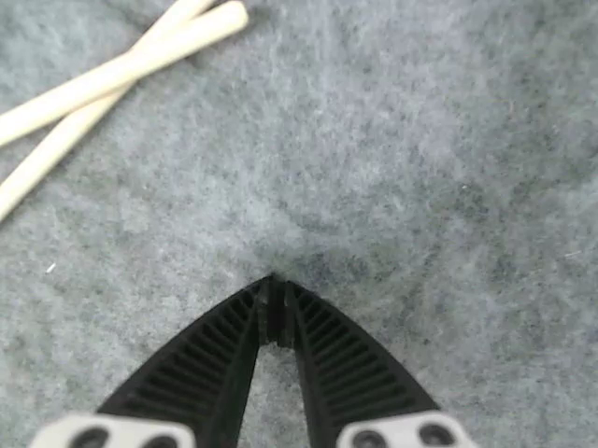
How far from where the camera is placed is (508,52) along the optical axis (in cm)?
11.0

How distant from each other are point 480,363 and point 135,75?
0.406 feet

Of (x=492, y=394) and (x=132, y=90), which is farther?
(x=492, y=394)

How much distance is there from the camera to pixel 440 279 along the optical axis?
0.121m

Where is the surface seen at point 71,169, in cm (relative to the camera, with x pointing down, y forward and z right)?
(-1.4, 10.9, -6.1)

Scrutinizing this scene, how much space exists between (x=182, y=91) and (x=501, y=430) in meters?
0.136

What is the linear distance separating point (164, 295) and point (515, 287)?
0.328ft

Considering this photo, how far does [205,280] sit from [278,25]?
0.228 ft

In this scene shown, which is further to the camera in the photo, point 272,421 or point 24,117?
point 272,421

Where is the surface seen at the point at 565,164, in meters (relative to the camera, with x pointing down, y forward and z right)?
(-0.016, 0.117, 0.071)

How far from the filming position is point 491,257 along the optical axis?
0.120m

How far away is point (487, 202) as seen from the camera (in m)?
0.117

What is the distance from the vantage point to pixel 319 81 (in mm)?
109

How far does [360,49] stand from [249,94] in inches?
1.21

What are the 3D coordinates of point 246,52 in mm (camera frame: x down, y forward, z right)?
(-43, 106, -16)

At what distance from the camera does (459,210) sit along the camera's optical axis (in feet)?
0.385

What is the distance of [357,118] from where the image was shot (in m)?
0.111

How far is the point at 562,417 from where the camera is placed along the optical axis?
0.133 metres

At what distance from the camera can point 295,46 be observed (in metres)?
0.107

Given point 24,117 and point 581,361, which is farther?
point 581,361

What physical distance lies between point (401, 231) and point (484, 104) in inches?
1.58
